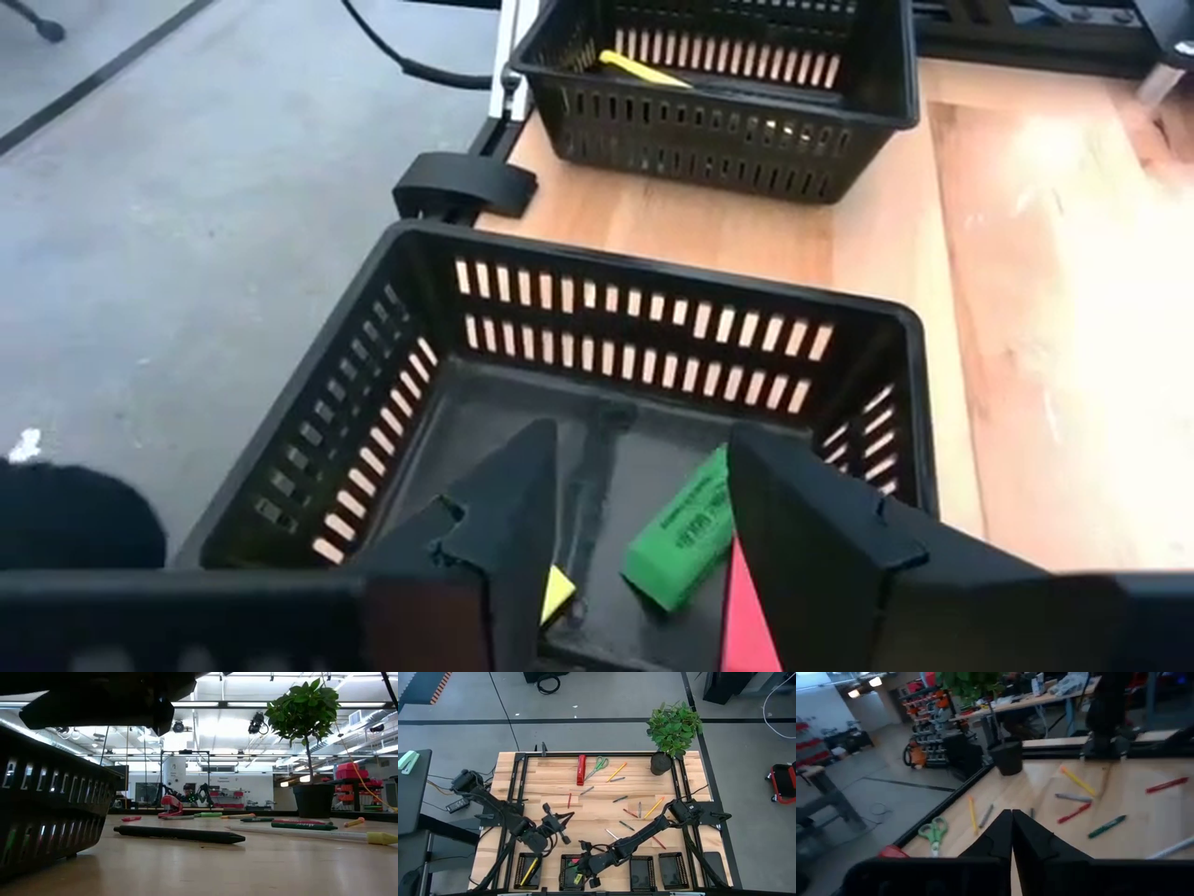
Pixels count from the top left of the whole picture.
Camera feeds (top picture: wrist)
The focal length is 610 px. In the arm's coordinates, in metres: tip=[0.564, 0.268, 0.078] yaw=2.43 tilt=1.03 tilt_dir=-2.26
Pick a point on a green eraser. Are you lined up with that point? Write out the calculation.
Green eraser: at (675, 529)
Going straight down, the gripper lands at: (638, 574)
Error right in the picture ≈ 0.011 m
Error up in the picture ≈ 0.012 m
Picture right, in the arm's axes = (cos(yaw), sin(yaw)) = (cos(2.43), sin(2.43)) = (-0.757, 0.653)
Picture up, in the arm's axes = (-sin(yaw), cos(yaw)) = (-0.653, -0.757)
Move = error right * picture right + error up * picture up = 0.011 * (-0.757, 0.653) + 0.012 * (-0.653, -0.757) = (-0.016, -0.002) m
Target = tip + move = (0.564, 0.268) + (-0.016, -0.002) = (0.548, 0.266) m
Length of the move = sqrt((-0.016)^2 + (-0.002)^2) = 0.016 m
Lined up (within 0.02 m)? 0.016 < 0.02, so yes
